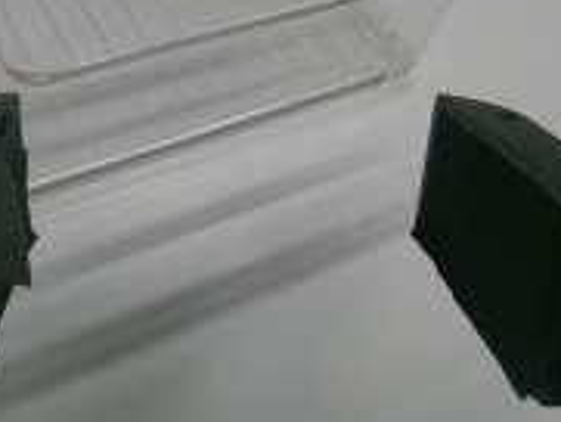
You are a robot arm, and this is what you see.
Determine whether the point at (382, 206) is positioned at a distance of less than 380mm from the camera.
yep

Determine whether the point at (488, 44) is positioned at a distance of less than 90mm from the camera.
nope

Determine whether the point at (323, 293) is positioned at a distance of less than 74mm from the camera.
nope

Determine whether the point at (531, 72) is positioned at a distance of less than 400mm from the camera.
yep

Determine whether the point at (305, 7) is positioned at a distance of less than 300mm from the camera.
yep

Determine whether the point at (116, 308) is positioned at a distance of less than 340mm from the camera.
yep

